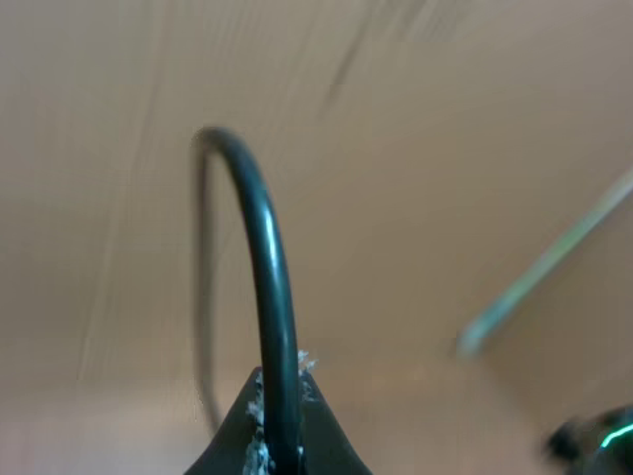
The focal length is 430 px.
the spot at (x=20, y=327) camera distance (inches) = 18.7
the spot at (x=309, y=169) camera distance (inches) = 19.8
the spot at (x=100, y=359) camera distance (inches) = 22.3
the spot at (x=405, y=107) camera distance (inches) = 19.8
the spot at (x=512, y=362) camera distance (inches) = 39.0
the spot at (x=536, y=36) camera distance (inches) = 20.2
